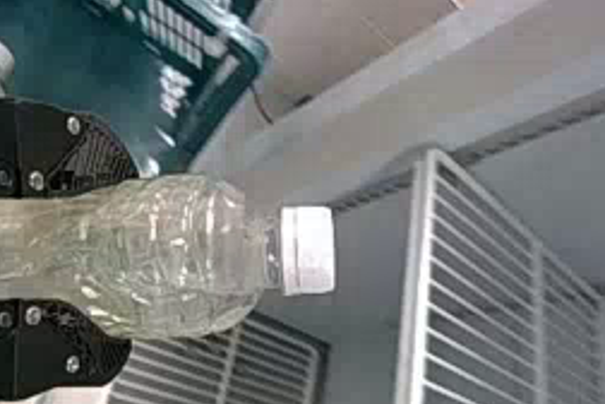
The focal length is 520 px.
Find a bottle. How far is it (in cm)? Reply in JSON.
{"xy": [150, 251], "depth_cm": 13.8}
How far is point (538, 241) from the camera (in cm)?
47.2
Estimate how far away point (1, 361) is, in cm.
12.8
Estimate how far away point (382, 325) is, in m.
0.77
